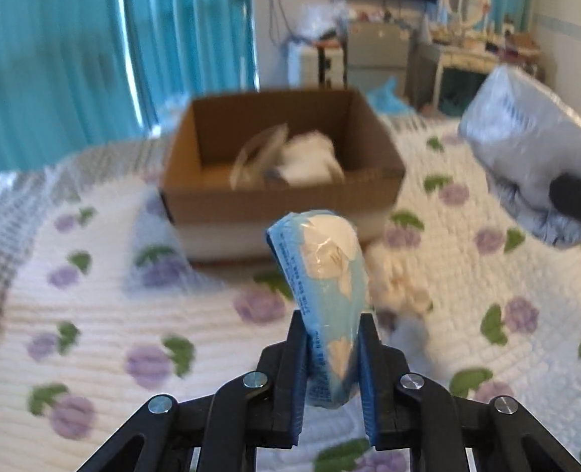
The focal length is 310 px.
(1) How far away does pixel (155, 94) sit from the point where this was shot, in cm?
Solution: 192.1 cm
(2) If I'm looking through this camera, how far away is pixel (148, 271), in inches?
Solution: 12.4 in
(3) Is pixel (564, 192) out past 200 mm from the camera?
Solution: no
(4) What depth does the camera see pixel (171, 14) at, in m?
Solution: 1.577 m
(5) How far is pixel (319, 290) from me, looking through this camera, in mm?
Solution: 95 mm
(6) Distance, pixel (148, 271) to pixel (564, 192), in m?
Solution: 0.355 m
